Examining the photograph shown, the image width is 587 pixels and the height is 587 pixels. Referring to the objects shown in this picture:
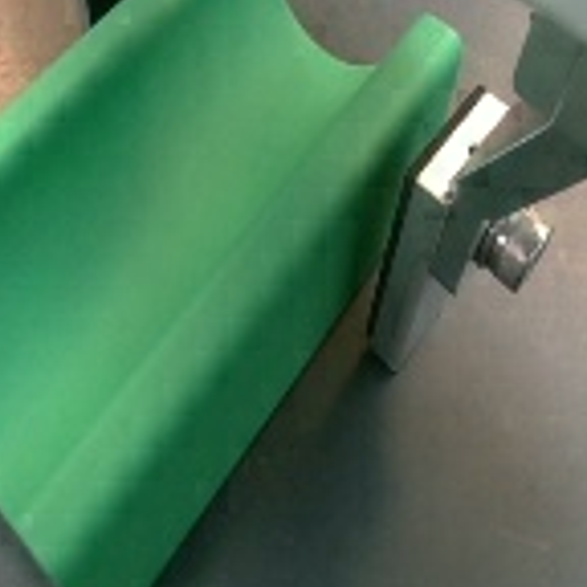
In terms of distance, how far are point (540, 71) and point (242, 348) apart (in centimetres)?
5.4

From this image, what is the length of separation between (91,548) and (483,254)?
2.95 inches

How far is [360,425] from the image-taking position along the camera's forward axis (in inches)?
4.99

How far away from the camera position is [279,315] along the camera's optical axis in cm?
11.4

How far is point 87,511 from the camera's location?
86 mm

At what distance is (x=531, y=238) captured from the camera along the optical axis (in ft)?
0.368

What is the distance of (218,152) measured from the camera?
5.67 inches

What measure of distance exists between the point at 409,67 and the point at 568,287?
0.050 m

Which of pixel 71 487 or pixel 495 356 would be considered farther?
pixel 495 356

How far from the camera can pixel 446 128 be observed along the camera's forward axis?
4.60 inches

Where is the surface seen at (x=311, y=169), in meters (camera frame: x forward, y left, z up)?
(0.121, -0.003, 0.018)

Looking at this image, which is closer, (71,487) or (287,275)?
(71,487)

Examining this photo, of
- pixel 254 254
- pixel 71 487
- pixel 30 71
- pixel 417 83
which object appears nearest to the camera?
pixel 71 487

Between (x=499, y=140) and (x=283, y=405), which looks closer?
(x=499, y=140)

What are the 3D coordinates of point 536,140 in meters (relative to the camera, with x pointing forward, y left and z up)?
(0.095, -0.034, 0.016)

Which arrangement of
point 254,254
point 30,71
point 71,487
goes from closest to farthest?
1. point 71,487
2. point 254,254
3. point 30,71

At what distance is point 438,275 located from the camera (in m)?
0.121

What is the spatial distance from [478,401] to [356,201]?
1.53 inches

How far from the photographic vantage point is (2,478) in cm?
10.8

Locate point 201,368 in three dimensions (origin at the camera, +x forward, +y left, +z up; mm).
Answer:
(100, 15, -9)

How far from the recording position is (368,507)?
0.120 meters

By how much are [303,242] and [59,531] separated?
55mm

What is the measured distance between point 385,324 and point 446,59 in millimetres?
44
